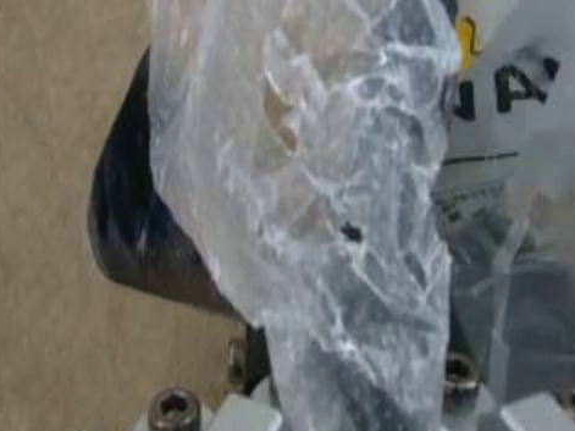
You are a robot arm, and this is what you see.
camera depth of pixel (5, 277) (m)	0.392
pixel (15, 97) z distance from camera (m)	0.426
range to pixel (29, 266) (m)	0.397
